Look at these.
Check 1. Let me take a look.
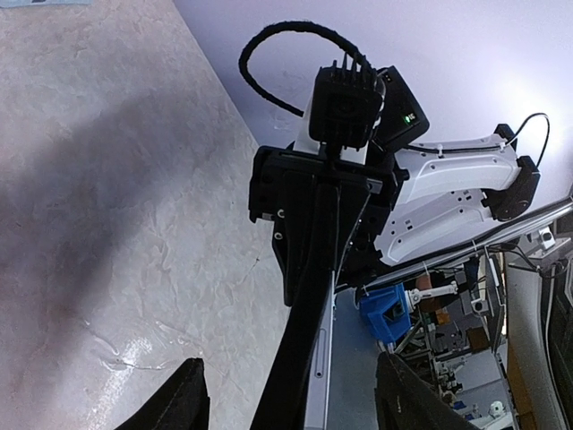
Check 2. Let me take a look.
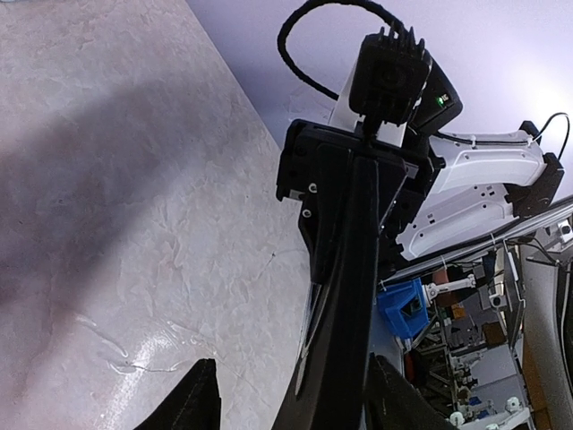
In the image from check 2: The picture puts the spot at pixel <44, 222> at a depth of 0.17 m.
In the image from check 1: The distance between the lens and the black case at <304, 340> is 0.10 m.
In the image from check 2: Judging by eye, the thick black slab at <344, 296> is 0.09 m from the camera.
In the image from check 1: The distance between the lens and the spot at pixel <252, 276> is 0.41 m.
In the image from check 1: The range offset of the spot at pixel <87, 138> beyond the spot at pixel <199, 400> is 0.15 m.
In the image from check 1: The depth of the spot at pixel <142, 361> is 0.21 m.
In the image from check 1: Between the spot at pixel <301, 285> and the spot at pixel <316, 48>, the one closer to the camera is the spot at pixel <301, 285>.
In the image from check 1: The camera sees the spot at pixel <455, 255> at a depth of 0.74 m.
